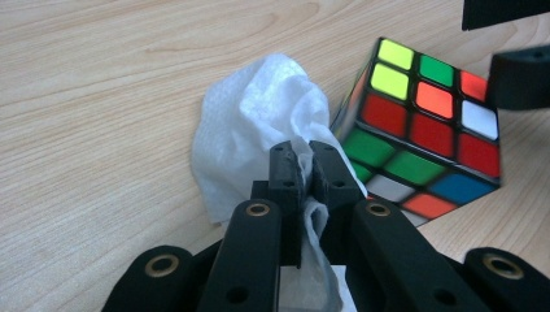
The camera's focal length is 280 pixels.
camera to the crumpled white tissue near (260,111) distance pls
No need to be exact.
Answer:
~0.10 meters
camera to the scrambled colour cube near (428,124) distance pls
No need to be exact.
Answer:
~0.10 meters
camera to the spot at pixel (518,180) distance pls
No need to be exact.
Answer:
~0.17 meters
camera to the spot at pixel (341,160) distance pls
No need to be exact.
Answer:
~0.08 meters
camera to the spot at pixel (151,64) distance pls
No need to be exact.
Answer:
~0.17 meters
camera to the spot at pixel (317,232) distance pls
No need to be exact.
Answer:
~0.08 meters
